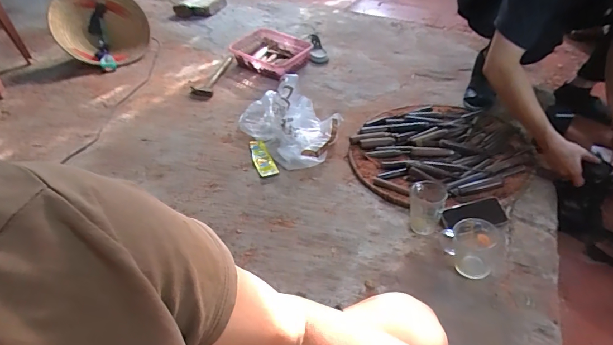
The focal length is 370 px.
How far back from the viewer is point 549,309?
0.72 meters

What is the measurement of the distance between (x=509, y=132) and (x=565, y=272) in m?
0.41

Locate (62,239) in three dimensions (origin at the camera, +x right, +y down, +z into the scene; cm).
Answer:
(-11.2, 3.1, 17.1)

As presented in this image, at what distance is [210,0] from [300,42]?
45.5 cm

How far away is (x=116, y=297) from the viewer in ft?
0.61

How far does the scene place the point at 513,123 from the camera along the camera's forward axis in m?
1.11

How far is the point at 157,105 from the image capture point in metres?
1.25

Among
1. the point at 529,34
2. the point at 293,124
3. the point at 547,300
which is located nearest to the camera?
the point at 547,300

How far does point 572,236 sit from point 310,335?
897mm

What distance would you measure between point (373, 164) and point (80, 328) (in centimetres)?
95.2

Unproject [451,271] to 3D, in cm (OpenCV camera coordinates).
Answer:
(31.4, 21.4, 80.9)

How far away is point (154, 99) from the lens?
4.133 ft

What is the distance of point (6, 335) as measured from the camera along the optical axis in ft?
0.51

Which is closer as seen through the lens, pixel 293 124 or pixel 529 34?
pixel 529 34

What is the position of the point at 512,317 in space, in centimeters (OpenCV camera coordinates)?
(38.9, 27.5, 70.5)

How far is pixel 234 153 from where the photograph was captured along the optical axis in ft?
3.66

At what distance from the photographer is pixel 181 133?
1.17m

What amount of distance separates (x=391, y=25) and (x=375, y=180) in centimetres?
106.6

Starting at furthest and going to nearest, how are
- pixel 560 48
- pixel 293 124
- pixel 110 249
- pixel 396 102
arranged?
pixel 560 48, pixel 396 102, pixel 293 124, pixel 110 249

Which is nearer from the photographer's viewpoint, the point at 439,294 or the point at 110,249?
the point at 110,249

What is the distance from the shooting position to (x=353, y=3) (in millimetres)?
1754

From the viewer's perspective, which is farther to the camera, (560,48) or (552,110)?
(560,48)

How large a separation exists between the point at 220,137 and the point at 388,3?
125.7 centimetres
